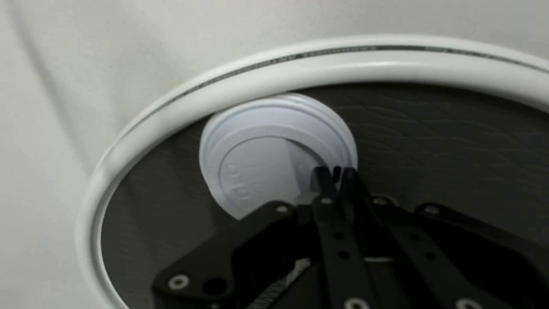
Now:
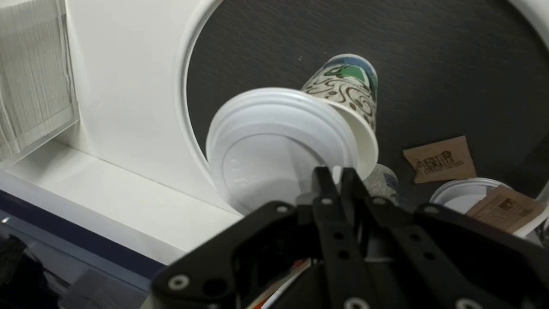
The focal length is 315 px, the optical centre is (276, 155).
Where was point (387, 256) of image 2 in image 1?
on the gripper
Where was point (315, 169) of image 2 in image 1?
moved
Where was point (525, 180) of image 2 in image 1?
out of view
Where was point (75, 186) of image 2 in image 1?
out of view
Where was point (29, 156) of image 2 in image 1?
out of view
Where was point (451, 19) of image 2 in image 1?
[478, 153]
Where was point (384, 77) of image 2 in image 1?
hidden
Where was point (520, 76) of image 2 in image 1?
out of view
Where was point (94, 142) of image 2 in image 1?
out of view
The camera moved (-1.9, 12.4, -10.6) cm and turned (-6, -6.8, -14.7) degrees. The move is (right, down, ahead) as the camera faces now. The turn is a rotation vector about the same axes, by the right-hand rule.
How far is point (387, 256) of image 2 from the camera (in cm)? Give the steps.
Match in image 1: it moves with the camera, so can't triangulate
Depth ≈ 10.3 cm
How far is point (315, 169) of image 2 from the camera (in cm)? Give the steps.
Match in image 1: it moved, so can't triangulate
Depth ≈ 16.4 cm
